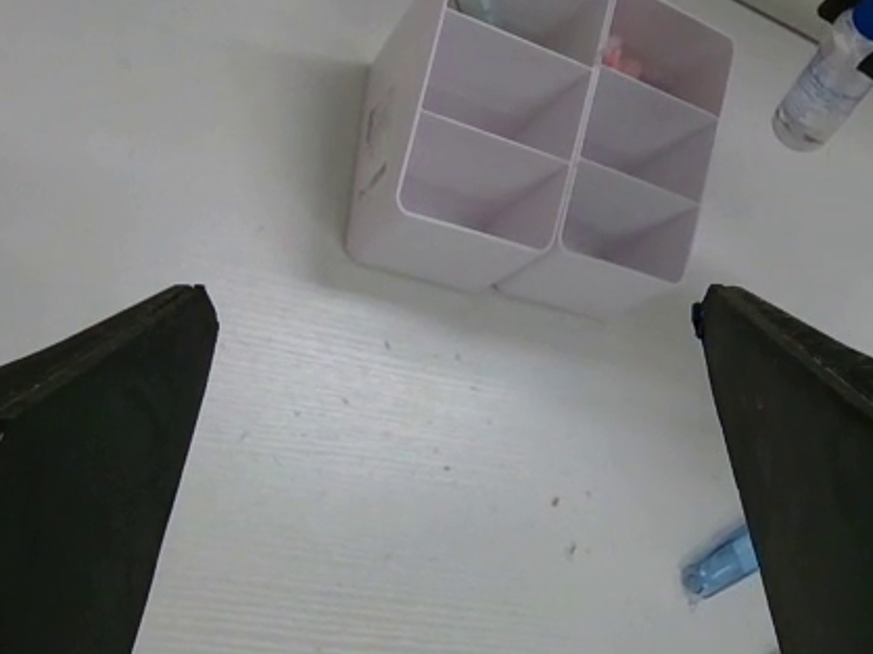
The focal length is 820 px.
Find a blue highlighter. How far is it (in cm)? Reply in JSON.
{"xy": [717, 561], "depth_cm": 49.1}
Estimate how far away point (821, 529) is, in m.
0.10
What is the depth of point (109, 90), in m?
0.43
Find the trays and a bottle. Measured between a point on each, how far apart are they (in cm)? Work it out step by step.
Trays: at (443, 232), depth ~ 42.1 cm
Bottle: at (848, 55), depth ~ 35.8 cm
Difference in the image plane ~ 19.8 cm
Depth difference = 42.1 - 35.8 = 6.3 cm
Straight-line distance = sqrt(difference in the image plane**2 + depth difference**2) = sqrt(19.8**2 + 6.3**2) = 20.8 cm
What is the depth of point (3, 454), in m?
0.09
